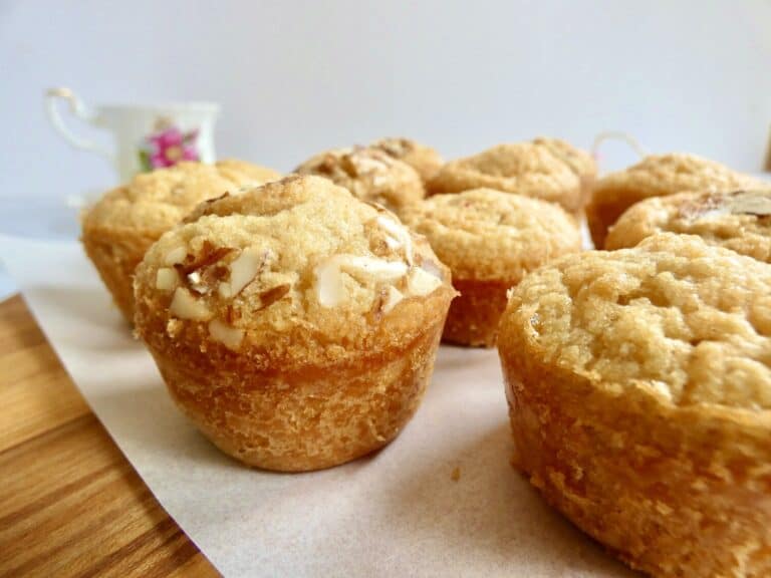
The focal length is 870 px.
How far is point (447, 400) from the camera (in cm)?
27.6
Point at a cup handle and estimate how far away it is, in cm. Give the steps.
Pixel: (78, 113)
Edge pixels: (49, 89), (109, 160)
Apparent size = √((109 − 49)² + (160 − 89)²) = 93 px
True size ≈ 4.7 cm
Depth = focal length × true size / apparent size = 870 × 4.7 / 93 = 44.0 cm
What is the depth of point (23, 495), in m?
0.239
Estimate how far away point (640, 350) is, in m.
0.214
